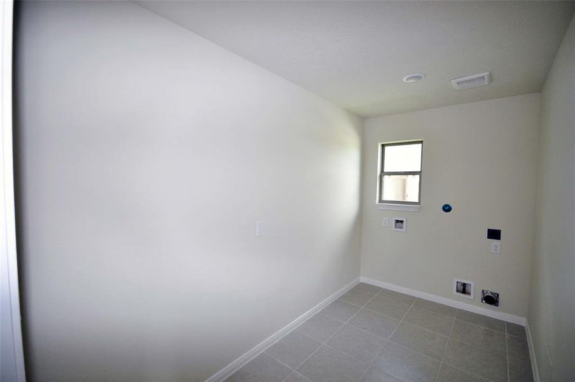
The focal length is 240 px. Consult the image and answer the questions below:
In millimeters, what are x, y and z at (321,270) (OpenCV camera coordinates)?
(434, 1010, 3043)

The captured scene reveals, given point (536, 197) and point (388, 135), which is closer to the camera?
point (536, 197)

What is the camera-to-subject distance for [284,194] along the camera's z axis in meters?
2.44

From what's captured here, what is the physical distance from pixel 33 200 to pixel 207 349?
1482 mm

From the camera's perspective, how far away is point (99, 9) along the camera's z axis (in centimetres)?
125

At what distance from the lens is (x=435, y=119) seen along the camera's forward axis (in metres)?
3.22

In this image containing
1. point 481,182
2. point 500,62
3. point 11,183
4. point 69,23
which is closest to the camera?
point 11,183

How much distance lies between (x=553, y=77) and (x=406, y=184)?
1.86 metres

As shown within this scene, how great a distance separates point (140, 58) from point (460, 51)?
7.36 ft

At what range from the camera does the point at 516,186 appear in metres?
2.73

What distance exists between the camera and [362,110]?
339cm

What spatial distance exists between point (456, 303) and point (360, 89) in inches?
118

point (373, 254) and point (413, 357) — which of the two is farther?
point (373, 254)

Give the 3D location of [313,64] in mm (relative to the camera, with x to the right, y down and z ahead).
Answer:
(224, -1100, 2078)

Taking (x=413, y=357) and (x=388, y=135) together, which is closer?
(x=413, y=357)

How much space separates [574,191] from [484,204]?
1.82m

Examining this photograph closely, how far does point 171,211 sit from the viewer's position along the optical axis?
1.57m

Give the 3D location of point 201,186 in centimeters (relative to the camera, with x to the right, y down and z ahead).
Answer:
(-63, -3, 173)

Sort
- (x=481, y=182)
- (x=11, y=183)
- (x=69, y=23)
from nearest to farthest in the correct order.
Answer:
(x=11, y=183)
(x=69, y=23)
(x=481, y=182)

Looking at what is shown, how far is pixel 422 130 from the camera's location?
131 inches

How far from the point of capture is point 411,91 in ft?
8.70

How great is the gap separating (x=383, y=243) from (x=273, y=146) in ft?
8.10

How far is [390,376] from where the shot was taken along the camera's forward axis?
1972 mm
